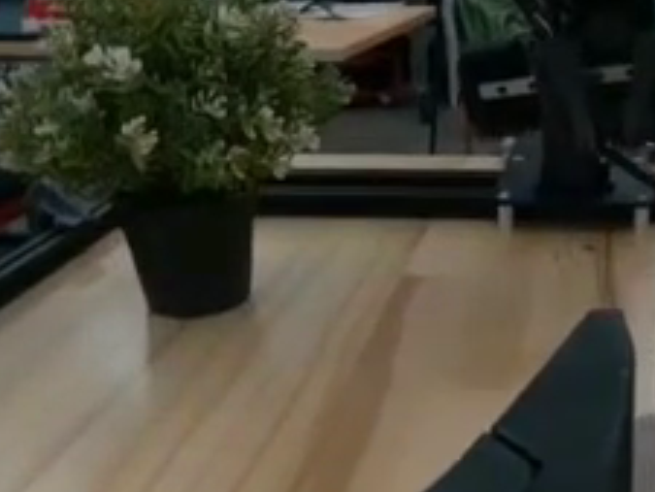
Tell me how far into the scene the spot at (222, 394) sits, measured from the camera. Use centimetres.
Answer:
53.3 cm
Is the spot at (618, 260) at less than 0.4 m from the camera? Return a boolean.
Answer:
False
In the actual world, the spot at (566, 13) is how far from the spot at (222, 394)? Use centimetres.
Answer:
30.0 cm
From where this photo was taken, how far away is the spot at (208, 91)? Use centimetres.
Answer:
56.1 cm
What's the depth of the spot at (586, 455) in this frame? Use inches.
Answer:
2.7 in
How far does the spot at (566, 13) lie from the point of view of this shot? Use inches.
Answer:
22.2 in
